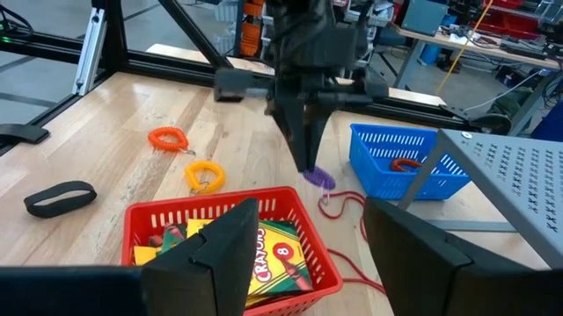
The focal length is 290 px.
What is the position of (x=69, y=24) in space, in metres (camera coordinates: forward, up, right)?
(2.705, 1.297, -2.045)

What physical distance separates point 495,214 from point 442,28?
6.910 ft

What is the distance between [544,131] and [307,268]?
3.333 metres

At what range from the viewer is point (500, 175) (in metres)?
0.224

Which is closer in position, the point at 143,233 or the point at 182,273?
the point at 182,273

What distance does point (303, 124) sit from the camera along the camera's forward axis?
0.933ft

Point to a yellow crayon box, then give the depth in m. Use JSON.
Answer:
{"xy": [268, 255], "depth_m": 0.232}

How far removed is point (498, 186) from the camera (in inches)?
8.34

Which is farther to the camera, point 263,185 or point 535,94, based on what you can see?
point 535,94

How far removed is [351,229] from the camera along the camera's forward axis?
0.334 meters

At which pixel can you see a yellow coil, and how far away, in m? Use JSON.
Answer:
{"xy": [203, 176], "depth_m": 0.359}

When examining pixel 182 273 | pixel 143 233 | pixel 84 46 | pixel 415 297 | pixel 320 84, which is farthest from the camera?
pixel 84 46

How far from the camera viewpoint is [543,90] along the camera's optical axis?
224.7 cm

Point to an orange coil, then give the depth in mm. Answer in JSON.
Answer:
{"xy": [169, 138], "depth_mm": 408}

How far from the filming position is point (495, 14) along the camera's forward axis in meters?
3.222

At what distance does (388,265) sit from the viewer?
86 mm

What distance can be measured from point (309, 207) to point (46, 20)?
11.616ft

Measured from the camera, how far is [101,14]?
469mm

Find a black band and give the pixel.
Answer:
(61,197)

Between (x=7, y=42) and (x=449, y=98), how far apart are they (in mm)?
3388

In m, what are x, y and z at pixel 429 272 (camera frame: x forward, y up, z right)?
(0.066, -0.027, 0.034)
